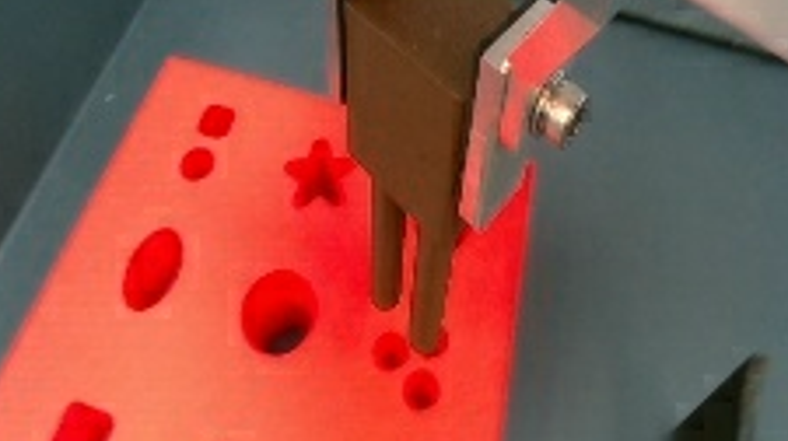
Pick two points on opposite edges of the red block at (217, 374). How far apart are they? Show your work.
Physical size ≈ 23.1 cm
Opposite edges: (13, 350), (503, 409)
Apparent size = sqrt((503 - 13)^2 + (409 - 350)^2) = 494 px
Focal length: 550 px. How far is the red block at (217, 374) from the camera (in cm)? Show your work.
Distance from the camera = focal length * physical size / apparent size = 550 * 23.1 / 494 = 25.7 cm
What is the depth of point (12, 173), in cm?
34.3
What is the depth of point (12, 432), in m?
0.242
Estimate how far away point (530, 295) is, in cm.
32.9
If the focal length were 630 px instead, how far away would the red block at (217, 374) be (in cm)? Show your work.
Distance from the camera = focal length * physical size / apparent size = 630 * 23.1 / 494 = 29.5 cm
